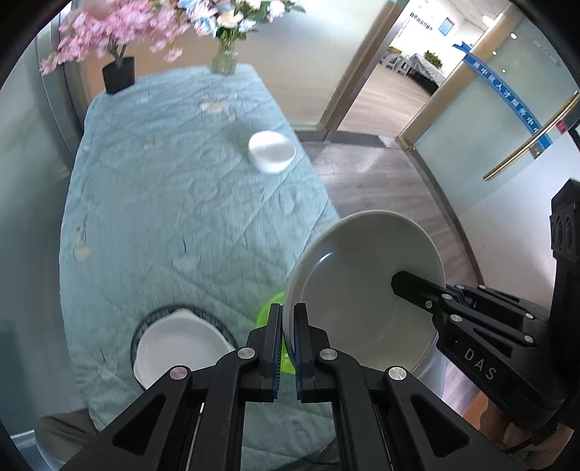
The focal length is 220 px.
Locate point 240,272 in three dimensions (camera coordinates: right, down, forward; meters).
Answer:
(-0.084, 0.036, 0.361)

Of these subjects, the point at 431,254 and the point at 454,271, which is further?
the point at 454,271

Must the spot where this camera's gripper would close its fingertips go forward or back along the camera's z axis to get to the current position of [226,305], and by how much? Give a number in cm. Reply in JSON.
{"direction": "forward", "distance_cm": 20.4}

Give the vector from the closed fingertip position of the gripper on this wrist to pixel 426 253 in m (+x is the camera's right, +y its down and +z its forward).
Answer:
(0.098, -0.033, 0.009)

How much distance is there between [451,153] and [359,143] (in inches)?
32.60

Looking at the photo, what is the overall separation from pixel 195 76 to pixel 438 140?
182.9cm

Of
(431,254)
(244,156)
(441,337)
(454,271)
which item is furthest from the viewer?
(454,271)

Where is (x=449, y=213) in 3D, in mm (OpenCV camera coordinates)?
(1328, -309, 1504)

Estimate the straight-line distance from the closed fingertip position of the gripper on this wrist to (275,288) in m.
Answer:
0.241

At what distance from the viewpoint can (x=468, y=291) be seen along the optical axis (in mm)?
126

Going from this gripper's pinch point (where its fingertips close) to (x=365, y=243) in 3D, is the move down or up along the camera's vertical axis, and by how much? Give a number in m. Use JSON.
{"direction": "up", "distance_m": 0.039}

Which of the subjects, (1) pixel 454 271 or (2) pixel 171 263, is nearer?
(2) pixel 171 263

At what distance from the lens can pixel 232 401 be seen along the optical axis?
0.053 meters

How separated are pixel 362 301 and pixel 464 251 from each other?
1.861 meters

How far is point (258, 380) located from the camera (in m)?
0.068

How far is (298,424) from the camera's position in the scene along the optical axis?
0.288 meters

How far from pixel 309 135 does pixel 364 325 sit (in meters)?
1.262

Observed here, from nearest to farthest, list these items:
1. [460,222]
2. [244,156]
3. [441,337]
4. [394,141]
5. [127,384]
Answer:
[441,337], [127,384], [244,156], [460,222], [394,141]

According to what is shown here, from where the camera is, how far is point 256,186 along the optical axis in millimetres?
431

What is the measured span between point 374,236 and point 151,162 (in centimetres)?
46.7

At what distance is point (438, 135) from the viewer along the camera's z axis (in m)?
1.382

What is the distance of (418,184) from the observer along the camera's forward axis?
4.899 ft

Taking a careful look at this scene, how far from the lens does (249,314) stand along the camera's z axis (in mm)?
340

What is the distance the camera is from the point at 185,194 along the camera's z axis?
0.381m

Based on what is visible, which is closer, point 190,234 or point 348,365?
point 348,365

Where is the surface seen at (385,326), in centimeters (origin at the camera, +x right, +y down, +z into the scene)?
(7.0, 5.7, 14.9)

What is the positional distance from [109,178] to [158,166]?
0.121 meters
